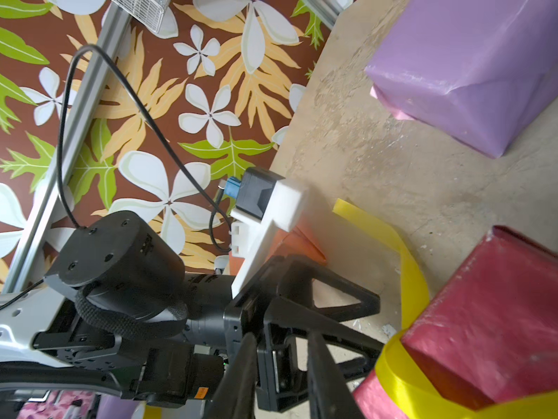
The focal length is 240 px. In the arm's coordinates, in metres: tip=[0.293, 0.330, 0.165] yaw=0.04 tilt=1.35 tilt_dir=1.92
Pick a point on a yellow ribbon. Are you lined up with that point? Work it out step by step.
Yellow ribbon: at (394, 360)
Going straight down, the gripper lands at: (381, 368)
Error right in the image ≈ 0.007 m
Error up in the image ≈ 0.002 m
Image right, in the arm's axes = (cos(yaw), sin(yaw)) = (cos(0.04), sin(0.04)) = (0.999, 0.040)
Image up, in the arm's axes = (-sin(yaw), cos(yaw)) = (-0.040, 0.999)
Move = error right × image right + error up × image up = 0.007 × (0.999, 0.040) + 0.002 × (-0.040, 0.999) = (0.007, 0.002) m
New position = tip + move = (0.293, 0.330) + (0.007, 0.002) = (0.300, 0.332) m
Length of the move = √(0.007² + 0.002²) = 0.007 m
Lined up (within 0.02 m)? 0.007 < 0.02, so yes
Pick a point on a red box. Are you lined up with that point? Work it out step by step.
Red box: at (514, 333)
Going straight down, the gripper lands at: (381, 368)
Error right in the image ≈ 0.057 m
Error up in the image ≈ 0.004 m
Image right, in the arm's axes = (cos(yaw), sin(yaw)) = (cos(0.04), sin(0.04)) = (0.999, 0.040)
Image up, in the arm's axes = (-sin(yaw), cos(yaw)) = (-0.040, 0.999)
Move = error right × image right + error up × image up = 0.057 × (0.999, 0.040) + 0.004 × (-0.040, 0.999) = (0.057, 0.006) m
New position = tip + move = (0.293, 0.330) + (0.057, 0.006) = (0.350, 0.336) m
Length of the move = √(0.057² + 0.006²) = 0.057 m
Lined up (within 0.02 m)? 0.057 ≥ 0.02, so no
